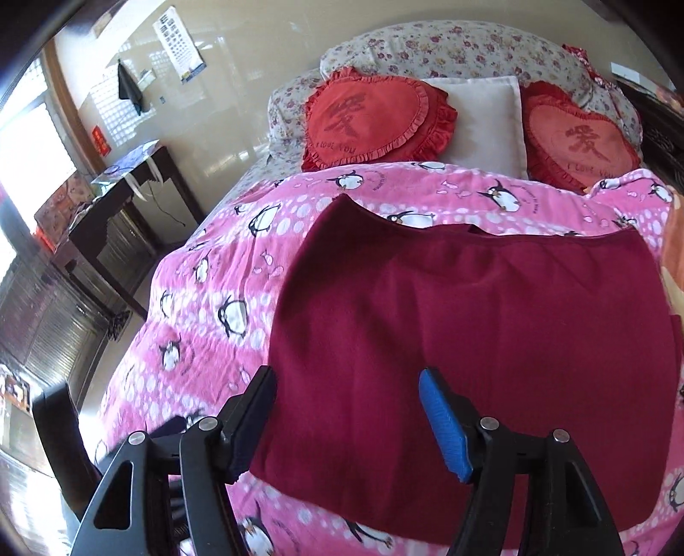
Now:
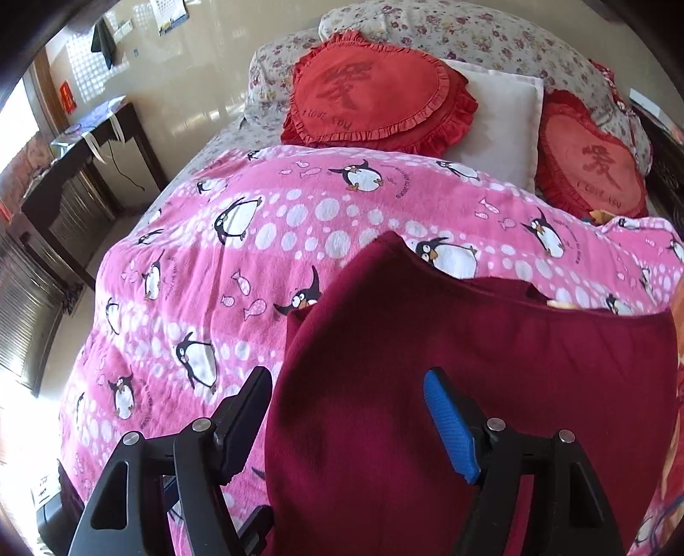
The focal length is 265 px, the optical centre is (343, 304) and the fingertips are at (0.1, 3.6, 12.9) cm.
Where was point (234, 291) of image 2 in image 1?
[262, 263]
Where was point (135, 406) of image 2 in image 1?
[180, 360]
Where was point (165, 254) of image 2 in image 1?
[211, 251]
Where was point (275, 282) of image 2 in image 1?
[289, 253]
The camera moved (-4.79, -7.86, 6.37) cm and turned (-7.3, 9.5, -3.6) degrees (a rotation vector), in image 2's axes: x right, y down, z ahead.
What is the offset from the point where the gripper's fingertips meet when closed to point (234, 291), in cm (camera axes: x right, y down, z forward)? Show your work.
Match in image 1: (262, 263)
Lens distortion: small
Corrected for the turn = (262, 263) rotated by (7.3, -9.5, 3.6) degrees = (212, 216)
Disparity in y = 216 - 291 = -75 px
Pixels from centre = 216 - 304 = -88 px
Depth = (focal length × move down - pixels from centre × move ahead) / disparity = (265 × (-7.86) - (-88) × 6.37) / (-75) = (-2082.9 - (-560.56)) / (-75) = -1522.34 / (-75) = 20.3 cm
Right of the camera ≈ -8.9 cm
Down from the camera ≈ -1.1 cm
From the fingertips = (right, down, depth) - fingertips = (-8.9, -1.1, 20.3) - (0.1, 3.6, 12.9) = (-9.0, -4.7, 7.4) cm
Would closing now pinch that exact spot? no
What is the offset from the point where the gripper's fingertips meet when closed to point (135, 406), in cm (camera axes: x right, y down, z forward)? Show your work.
Match in image 1: (180, 360)
Lens distortion: too large to triangulate
Depth by eye ≈ 18.6 cm
Right of the camera ≈ -20.6 cm
Down from the camera ≈ 10.1 cm
From the fingertips = (right, down, depth) - fingertips = (-20.6, 10.1, 18.6) - (0.1, 3.6, 12.9) = (-20.7, 6.5, 5.7) cm
Would closing now pinch that exact spot? no
